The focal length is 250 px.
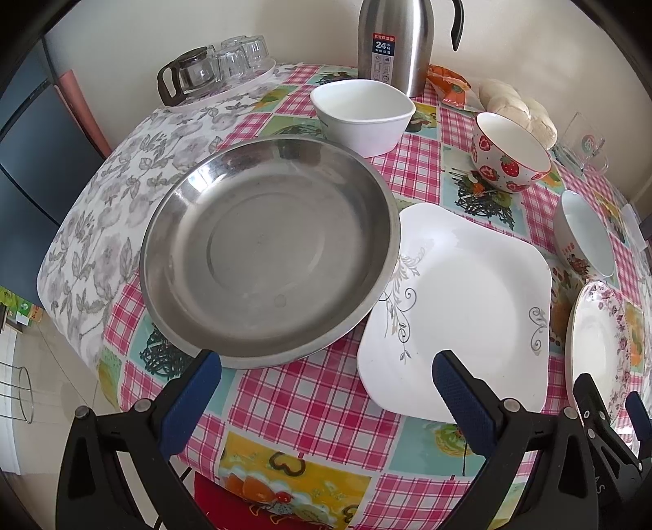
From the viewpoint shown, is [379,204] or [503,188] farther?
[503,188]

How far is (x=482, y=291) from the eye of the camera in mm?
188

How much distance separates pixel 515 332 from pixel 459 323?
0.199 ft

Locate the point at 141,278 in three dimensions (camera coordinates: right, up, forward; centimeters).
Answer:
(-16.2, 0.2, 17.9)

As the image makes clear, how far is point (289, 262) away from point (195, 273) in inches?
3.64

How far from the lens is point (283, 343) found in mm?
176

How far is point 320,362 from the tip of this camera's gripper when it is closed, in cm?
5.6

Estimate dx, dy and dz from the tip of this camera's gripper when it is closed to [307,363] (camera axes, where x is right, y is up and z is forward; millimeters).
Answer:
(-12, -27, 49)

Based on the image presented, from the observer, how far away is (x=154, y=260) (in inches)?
7.71

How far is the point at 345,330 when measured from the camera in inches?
6.17

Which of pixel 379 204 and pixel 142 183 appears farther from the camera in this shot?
pixel 142 183

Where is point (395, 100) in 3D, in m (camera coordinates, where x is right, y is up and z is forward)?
(0.085, 0.216, 0.234)

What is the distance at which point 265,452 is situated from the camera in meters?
0.15

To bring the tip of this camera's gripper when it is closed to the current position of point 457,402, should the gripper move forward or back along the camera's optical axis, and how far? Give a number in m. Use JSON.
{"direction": "back", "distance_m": 0.052}

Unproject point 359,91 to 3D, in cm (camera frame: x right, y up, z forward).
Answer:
(4.4, 24.0, 25.0)

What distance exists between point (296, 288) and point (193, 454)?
0.17 m

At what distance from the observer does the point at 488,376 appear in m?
0.16

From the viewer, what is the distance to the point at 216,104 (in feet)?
1.16

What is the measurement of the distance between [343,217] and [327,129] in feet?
0.34

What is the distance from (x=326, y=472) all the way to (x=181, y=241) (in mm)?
249

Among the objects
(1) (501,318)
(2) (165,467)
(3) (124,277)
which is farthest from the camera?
(3) (124,277)

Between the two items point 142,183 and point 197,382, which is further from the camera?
point 142,183

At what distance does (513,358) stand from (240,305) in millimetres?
239

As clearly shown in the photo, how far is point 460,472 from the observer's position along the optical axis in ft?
0.44

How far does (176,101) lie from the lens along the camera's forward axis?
35.5cm

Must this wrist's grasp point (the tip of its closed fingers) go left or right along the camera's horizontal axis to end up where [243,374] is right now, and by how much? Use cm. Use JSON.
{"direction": "left", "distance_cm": 6.2}

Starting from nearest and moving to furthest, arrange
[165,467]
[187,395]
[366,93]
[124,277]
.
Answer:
[165,467], [187,395], [124,277], [366,93]
